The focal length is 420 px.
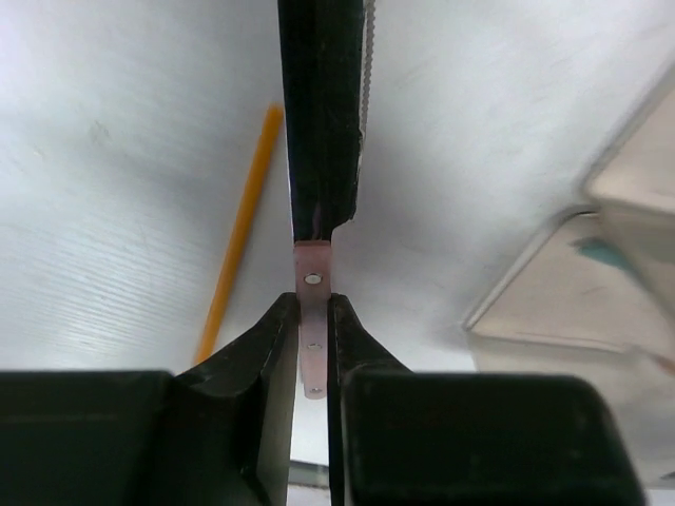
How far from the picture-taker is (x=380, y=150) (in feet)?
0.385

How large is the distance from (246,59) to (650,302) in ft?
0.600

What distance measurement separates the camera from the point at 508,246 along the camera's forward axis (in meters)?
0.147

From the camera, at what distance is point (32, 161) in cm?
11.6

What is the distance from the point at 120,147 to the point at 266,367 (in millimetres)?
76

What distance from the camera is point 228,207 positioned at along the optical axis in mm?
130

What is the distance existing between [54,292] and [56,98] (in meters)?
0.083

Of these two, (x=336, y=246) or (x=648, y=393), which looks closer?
(x=336, y=246)

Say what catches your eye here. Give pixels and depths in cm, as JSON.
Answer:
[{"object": "knife", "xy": [322, 127], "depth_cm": 9.7}]

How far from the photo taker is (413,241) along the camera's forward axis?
143 mm

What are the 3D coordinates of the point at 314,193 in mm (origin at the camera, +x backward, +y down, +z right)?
(-109, -17, -4)

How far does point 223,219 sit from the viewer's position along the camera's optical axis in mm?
134

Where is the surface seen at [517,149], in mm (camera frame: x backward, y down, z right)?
(-118, -31, 54)

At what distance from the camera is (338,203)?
11.1 centimetres

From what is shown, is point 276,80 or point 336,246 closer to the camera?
point 276,80

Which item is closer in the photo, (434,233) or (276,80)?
(276,80)

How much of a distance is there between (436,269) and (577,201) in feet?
0.167

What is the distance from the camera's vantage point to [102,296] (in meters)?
0.159
